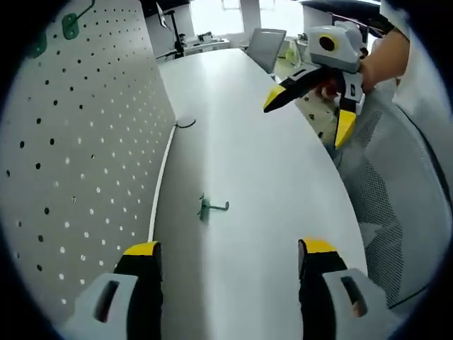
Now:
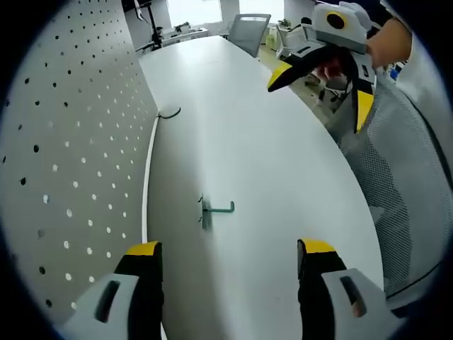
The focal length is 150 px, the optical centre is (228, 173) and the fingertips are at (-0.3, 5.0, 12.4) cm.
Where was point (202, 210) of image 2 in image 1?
[201, 205]
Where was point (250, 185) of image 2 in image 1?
[246, 189]
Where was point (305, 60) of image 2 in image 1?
[299, 83]
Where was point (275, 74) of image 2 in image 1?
[271, 96]
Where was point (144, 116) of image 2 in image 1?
[154, 122]
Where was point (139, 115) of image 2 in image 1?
[151, 121]
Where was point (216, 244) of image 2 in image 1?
[211, 235]
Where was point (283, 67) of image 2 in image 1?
[278, 90]
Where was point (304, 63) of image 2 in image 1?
[298, 85]
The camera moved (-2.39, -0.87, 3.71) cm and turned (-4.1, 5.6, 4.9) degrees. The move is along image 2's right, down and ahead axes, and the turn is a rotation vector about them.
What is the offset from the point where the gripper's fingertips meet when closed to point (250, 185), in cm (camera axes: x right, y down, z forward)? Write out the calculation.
Same point in image 1: (246, 189)
Lens distortion: small
Without the rotation = (246, 189) rotated by (4.1, -5.6, -4.9) degrees = (232, 177)
Shift in x = 232 - 250 = -18 px
Pixels from centre = 232 - 228 = 4 px
Depth = (focal length * move right - pixels from centre * move ahead) / shift = (150 * (-2.39) - 4 * 3.71) / (-18) = (-358.5 - 14.84) / (-18) = -373.34 / (-18) = 20.7 cm
Right of the camera ≈ 3.2 cm
Down from the camera ≈ 1.7 cm
From the fingertips = (right, down, depth) - fingertips = (3.2, 1.7, 20.7) - (-0.3, 5.0, 12.4) = (3.5, -3.3, 8.3) cm
Would closing now pinch that exact spot? no
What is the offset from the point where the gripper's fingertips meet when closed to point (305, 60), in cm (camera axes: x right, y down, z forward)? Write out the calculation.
Same point in image 1: (299, 83)
Lens distortion: too large to triangulate
Estimated depth ≈ 13.2 cm
Right of the camera ≈ 9.9 cm
Down from the camera ≈ -14.4 cm
From the fingertips = (right, down, depth) - fingertips = (9.9, -14.4, 13.2) - (-0.3, 5.0, 12.4) = (10.2, -19.4, 0.8) cm
Would closing now pinch that exact spot? no
